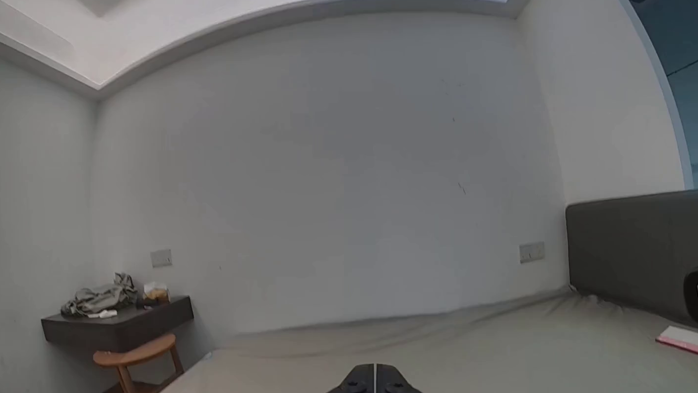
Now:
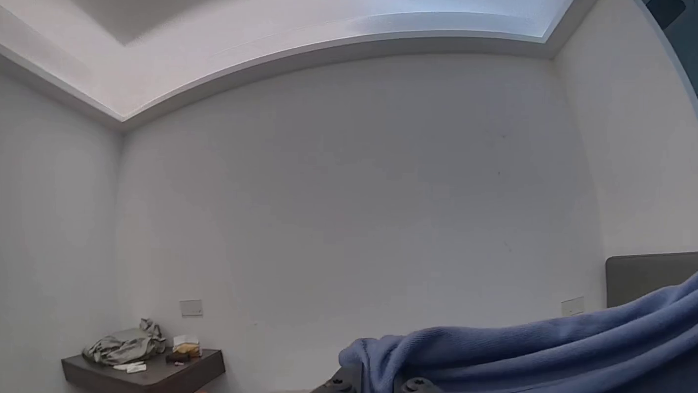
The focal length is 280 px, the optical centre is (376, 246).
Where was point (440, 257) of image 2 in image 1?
[394, 197]
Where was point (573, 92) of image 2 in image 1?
[534, 48]
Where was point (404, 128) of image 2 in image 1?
[361, 78]
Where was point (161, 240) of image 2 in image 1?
[133, 196]
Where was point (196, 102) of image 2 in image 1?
[167, 66]
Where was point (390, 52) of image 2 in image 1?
[351, 10]
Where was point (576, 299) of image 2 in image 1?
[535, 243]
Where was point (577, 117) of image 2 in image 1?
[537, 71]
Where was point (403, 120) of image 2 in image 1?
[361, 71]
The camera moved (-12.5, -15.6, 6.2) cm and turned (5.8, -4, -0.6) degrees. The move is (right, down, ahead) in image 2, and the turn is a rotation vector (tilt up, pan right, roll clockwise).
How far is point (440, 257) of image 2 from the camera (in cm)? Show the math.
Match in image 1: (394, 197)
Lens distortion: small
With the camera's turn undone = (394, 197) rotated by (-5.8, 4, 0.6) degrees = (414, 226)
Disparity in y = 226 - 257 = -31 px
Pixels from centre = 226 - 246 = -20 px
Depth = (focal length * move down - pixels from centre * move ahead) / disparity = (280 * (-15.6) - (-20) * 6.2) / (-31) = (-4368 - (-124)) / (-31) = -4244 / (-31) = 136.9 cm
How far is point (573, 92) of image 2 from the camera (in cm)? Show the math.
Match in image 1: (534, 48)
Lens distortion: too large to triangulate
Depth ≈ 132.3 cm
